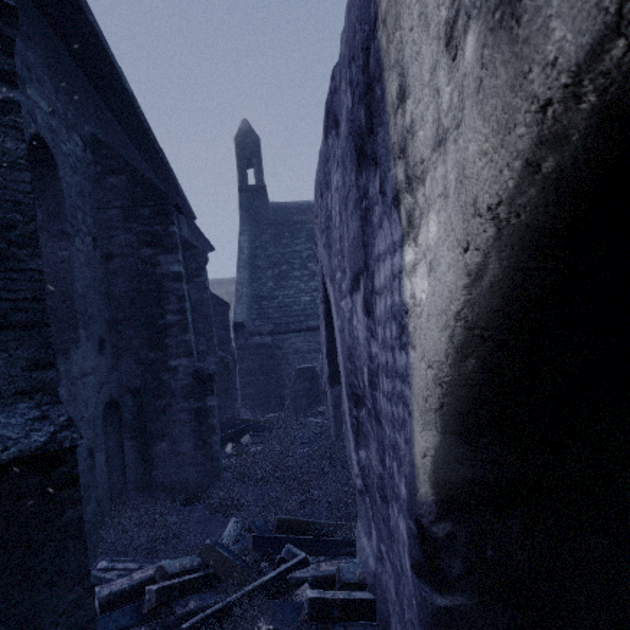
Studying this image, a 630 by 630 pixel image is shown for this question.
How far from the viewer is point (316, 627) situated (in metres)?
3.74

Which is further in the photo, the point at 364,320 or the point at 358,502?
the point at 358,502

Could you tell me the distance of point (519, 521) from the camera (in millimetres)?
1527

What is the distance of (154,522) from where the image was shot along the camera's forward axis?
21.1 ft

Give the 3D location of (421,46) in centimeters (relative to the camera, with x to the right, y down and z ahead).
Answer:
(27, -67, 117)

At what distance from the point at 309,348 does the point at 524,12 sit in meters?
15.7

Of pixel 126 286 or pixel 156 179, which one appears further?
pixel 156 179

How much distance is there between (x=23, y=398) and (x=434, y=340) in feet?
8.90

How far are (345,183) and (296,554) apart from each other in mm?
3722

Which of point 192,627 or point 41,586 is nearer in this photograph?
point 41,586

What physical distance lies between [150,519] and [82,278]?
3.50 metres

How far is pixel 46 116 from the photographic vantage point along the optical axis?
6145 millimetres

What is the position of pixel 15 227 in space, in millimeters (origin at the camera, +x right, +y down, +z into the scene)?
(-1896, -551, 3008)

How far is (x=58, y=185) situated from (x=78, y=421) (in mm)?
3122

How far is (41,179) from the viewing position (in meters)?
6.25

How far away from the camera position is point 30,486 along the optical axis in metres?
2.70

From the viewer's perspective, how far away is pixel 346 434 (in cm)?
446

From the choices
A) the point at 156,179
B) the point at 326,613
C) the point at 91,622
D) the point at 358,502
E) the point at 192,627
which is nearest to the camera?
the point at 91,622

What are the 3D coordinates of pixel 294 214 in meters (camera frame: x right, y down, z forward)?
(-0.91, -4.73, 22.03)

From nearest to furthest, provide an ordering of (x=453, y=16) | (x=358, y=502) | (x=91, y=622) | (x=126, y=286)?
1. (x=453, y=16)
2. (x=91, y=622)
3. (x=358, y=502)
4. (x=126, y=286)

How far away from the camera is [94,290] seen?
708 centimetres

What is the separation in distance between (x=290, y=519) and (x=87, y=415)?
10.2ft

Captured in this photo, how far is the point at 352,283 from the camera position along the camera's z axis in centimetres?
304
